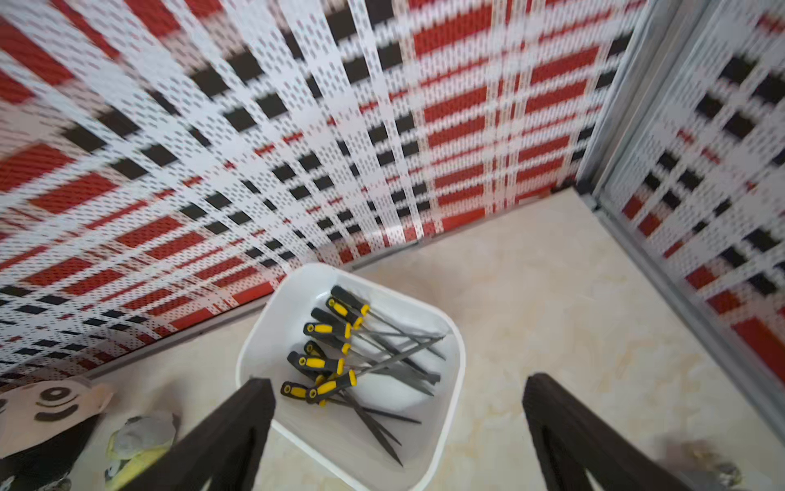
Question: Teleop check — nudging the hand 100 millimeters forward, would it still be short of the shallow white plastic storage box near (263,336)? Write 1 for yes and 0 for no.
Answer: 1

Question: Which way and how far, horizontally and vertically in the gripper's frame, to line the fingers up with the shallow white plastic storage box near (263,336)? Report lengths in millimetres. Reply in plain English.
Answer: To line the gripper up with the shallow white plastic storage box near (263,336) in its own frame, it should move 168 millimeters to the left and 166 millimeters down.

